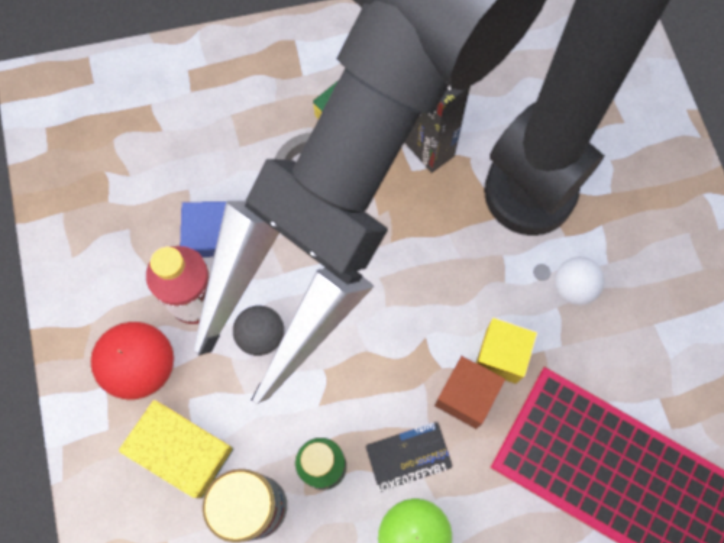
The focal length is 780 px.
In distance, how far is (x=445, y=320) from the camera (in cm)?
90.2

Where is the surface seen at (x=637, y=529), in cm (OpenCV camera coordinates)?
(29.6, 27.8, 81.1)

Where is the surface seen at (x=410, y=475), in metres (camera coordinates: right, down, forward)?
(0.054, 0.224, 0.849)

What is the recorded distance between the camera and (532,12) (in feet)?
1.47

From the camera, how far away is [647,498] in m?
0.82

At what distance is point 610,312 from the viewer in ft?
2.96

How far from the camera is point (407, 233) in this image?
93.6cm

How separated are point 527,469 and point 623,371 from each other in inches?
6.54

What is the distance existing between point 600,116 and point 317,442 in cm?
41.5

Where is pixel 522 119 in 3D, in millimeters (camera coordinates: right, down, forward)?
(172, -163, 819)

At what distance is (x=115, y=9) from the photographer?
204.7 centimetres

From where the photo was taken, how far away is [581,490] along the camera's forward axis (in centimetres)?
82.8

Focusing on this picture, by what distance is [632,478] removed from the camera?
83.0cm

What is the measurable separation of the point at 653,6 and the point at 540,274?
16.52 inches

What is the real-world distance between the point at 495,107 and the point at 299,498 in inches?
21.03

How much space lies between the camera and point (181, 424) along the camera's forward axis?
0.84 metres

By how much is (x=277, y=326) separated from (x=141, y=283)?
0.18 meters
